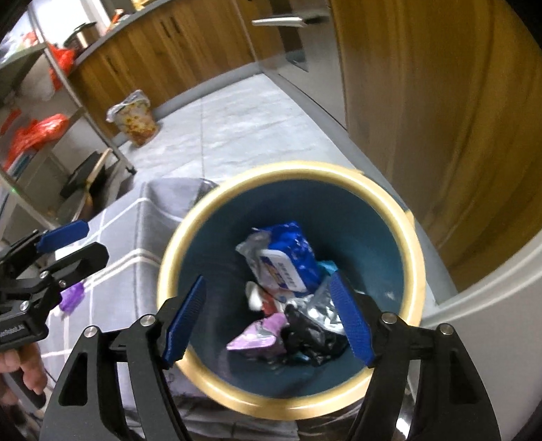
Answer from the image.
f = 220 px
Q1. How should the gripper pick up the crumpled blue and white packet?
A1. Pinch a raised fold of the packet gently and lift it straight up, clear of the rim.

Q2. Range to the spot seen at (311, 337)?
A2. ~245 mm

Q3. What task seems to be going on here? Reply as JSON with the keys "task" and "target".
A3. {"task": "reaching into a round bin to pick out or drop in items", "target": "crumpled wrappers and other rubbish"}

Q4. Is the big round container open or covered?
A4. Open, with no lid on

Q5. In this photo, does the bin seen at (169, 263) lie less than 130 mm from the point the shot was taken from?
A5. no

